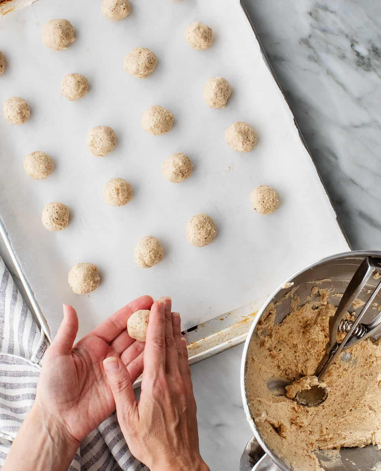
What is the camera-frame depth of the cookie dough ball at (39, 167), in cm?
78.4
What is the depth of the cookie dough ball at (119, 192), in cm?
78.7
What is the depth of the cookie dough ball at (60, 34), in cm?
78.4
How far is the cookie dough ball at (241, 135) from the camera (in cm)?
79.8
